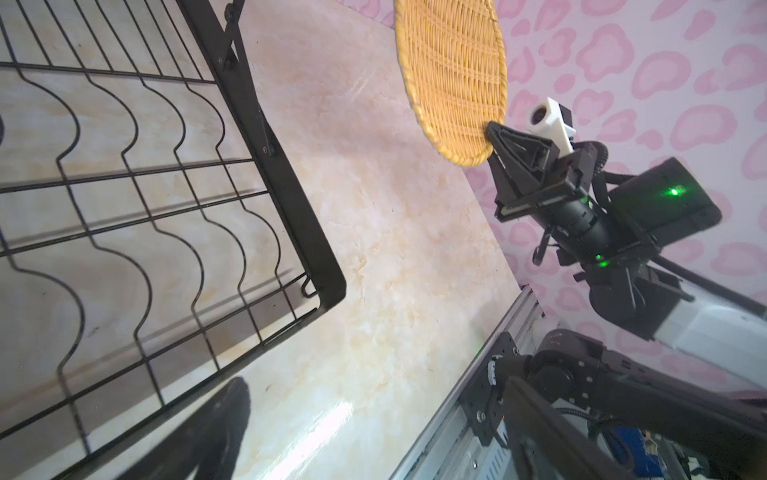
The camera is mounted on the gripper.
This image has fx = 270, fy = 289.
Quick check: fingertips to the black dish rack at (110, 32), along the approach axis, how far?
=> 25.3cm
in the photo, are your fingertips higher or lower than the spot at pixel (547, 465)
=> Higher
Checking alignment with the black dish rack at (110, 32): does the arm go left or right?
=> Left
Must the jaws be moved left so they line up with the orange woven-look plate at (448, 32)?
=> No
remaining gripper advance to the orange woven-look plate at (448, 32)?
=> 23.4cm
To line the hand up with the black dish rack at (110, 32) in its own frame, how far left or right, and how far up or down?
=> Left: 24.7cm, up: 13.9cm
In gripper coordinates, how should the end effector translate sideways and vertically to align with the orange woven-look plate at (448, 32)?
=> Right: 7.3cm, up: 13.6cm
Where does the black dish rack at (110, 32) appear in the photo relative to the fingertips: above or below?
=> Above
